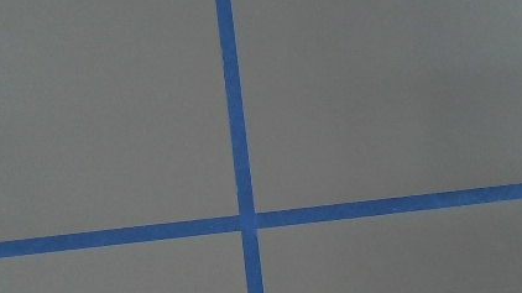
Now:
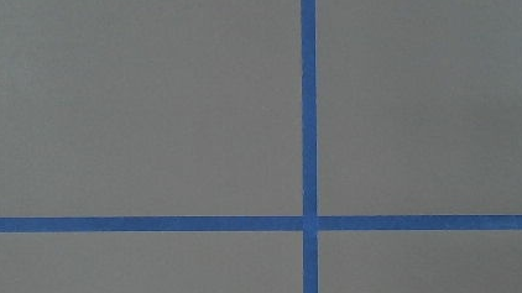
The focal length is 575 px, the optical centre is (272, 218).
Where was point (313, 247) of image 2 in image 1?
[254, 247]
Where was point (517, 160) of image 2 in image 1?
[460, 131]
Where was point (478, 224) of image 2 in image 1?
[426, 204]
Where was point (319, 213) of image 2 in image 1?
[257, 210]
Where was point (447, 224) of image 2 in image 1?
[393, 207]
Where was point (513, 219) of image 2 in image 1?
[463, 194]
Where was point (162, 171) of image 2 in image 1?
[83, 183]
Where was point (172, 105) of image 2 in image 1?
[87, 112]
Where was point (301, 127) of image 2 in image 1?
[228, 121]
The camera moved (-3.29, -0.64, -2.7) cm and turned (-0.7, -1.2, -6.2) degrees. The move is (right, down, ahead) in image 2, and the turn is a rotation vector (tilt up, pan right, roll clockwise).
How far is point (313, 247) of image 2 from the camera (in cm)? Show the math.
In image 1: (254, 247)
Lens distortion: small
Without the rotation = (254, 247) rotated by (0.7, 1.2, 6.2) degrees = (263, 239)
Shift in x = 263 − 313 = -50 px
Pixels from centre = 263 − 272 = -9 px
Depth = (focal length × move right − pixels from centre × move ahead) ÷ shift = (575 × (-3.29) − (-9) × (-2.7)) ÷ (-50) = (-1891.75 − 24.3) ÷ (-50) = -1916.05 ÷ (-50) = 38.3 cm
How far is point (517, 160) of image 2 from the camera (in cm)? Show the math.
In image 1: (460, 131)
Lens distortion: small
Without the rotation = (460, 131) rotated by (0.7, 1.2, 6.2) degrees = (483, 145)
Shift in x = 483 − 517 = -34 px
Pixels from centre = 483 − 272 = 211 px
Depth = (focal length × move right − pixels from centre × move ahead) ÷ shift = (575 × (-3.29) − 211 × (-2.7)) ÷ (-34) = (-1891.75 − (-569.7)) ÷ (-34) = -1322.05 ÷ (-34) = 38.9 cm
